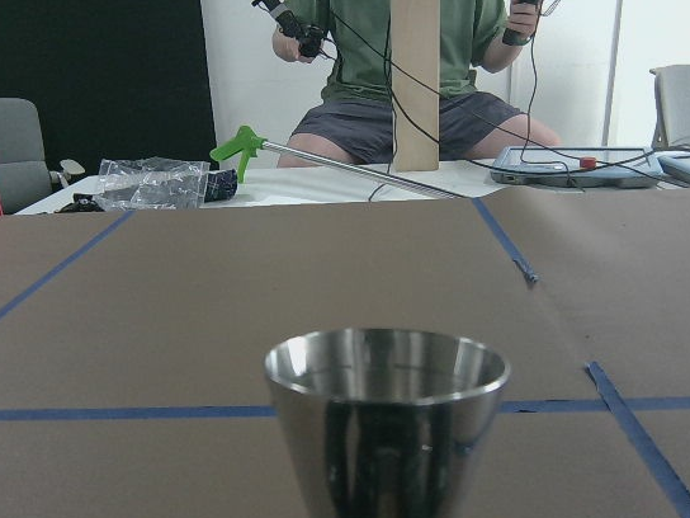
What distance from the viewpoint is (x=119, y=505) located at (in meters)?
0.253

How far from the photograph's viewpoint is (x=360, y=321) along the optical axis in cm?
40.4

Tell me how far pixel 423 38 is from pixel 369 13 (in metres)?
0.411

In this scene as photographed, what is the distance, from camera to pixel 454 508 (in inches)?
7.04

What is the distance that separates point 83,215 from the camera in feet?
2.280

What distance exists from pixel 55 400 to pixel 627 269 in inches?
16.29

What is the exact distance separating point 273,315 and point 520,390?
179 mm

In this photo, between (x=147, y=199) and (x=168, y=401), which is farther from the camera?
(x=147, y=199)

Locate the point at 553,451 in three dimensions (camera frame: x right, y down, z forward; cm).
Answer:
(9.6, 8.8, 27.4)

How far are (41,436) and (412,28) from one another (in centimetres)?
108.0

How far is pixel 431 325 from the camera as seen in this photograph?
1.296ft

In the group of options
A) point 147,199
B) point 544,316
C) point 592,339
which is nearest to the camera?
point 592,339

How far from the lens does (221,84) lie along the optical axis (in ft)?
7.960

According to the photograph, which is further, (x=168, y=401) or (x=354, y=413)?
(x=168, y=401)

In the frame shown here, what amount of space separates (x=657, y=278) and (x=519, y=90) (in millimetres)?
2244

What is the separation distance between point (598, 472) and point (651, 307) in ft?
0.606

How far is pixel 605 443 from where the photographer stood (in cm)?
27.8

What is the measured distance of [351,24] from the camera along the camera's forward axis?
1.566 meters

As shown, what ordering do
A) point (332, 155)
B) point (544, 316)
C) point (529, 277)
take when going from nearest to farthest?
point (544, 316) → point (529, 277) → point (332, 155)

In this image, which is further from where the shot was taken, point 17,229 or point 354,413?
point 17,229

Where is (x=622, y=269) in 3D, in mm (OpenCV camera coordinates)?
(217, 8, 467)

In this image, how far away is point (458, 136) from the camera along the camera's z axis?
1.524m

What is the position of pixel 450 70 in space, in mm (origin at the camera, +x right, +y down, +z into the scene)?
(287, -511, 1603)
